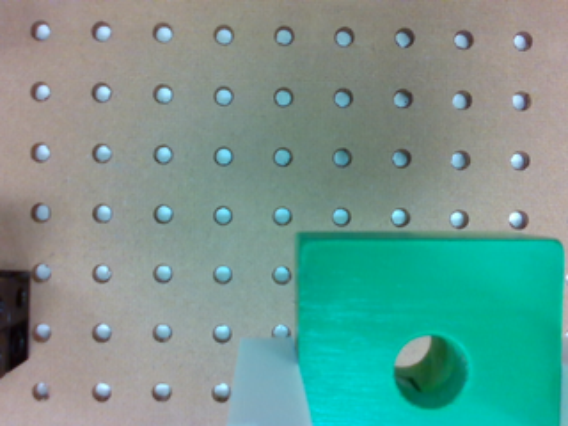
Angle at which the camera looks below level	88°
